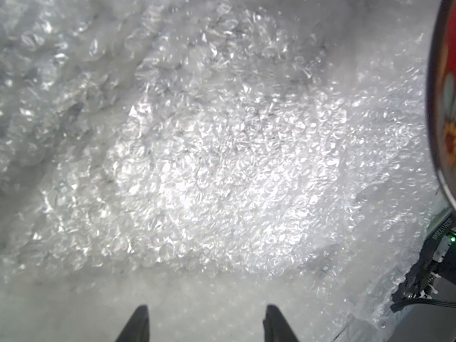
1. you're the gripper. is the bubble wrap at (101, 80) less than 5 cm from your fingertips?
No.
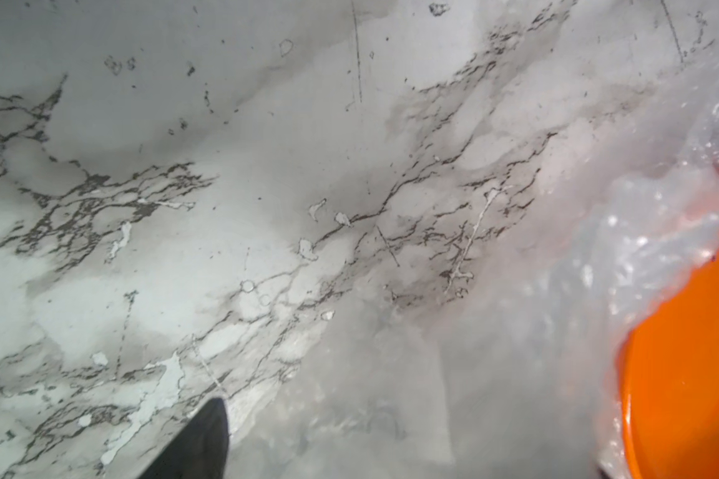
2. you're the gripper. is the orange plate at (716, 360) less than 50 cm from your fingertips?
Yes.
